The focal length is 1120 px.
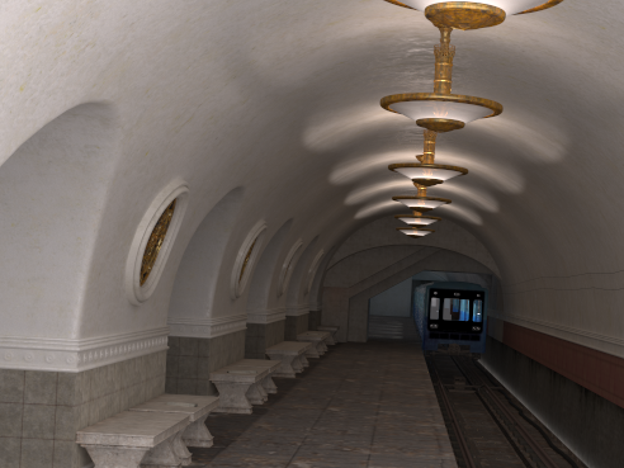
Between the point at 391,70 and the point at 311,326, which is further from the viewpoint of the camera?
the point at 311,326

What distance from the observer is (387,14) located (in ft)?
30.0

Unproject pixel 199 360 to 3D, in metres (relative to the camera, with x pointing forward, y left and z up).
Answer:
(14.82, 1.46, -1.66)

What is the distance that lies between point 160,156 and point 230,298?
7.04 m

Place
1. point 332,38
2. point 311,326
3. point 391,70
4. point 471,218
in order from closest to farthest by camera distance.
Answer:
1. point 332,38
2. point 391,70
3. point 471,218
4. point 311,326

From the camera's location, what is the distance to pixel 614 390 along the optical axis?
51.4ft

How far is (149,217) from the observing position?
32.7ft

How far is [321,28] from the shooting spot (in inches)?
359

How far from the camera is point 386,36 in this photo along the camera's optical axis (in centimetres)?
991

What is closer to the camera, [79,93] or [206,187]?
[79,93]

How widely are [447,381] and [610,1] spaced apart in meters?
29.0

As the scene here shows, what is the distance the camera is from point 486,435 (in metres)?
22.6

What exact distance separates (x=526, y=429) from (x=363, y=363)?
441 centimetres

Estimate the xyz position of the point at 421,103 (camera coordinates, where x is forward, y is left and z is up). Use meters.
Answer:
(8.87, -0.87, 1.02)

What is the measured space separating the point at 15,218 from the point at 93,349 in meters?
1.25

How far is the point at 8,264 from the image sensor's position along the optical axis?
8895 mm

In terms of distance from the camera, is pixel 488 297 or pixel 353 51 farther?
pixel 488 297

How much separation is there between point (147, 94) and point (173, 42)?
605 mm

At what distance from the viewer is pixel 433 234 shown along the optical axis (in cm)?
3312

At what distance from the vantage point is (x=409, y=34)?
995cm

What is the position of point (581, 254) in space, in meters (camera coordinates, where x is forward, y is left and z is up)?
(17.55, -4.27, -0.32)

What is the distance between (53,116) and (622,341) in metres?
10.5

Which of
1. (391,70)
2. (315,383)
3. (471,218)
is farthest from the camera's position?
(471,218)
